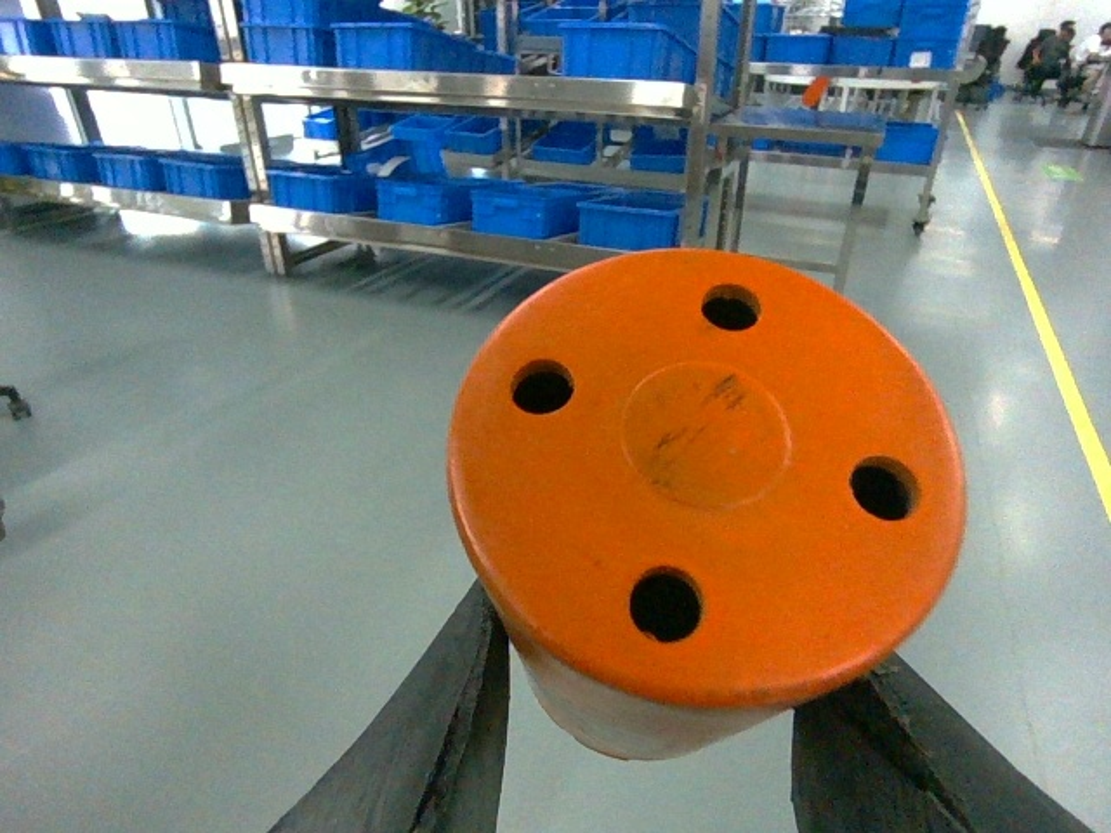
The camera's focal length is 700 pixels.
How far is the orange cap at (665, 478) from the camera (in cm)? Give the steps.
True span ≈ 4.8 cm
Edges: (450, 478), (962, 478)
Span in the image = 962 − 450 = 512 px
Depth = focal length × true span / span in the image = 700 × 4.8 / 512 = 6.6 cm
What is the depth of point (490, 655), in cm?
8.1
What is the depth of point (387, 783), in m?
0.064
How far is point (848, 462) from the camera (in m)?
0.063
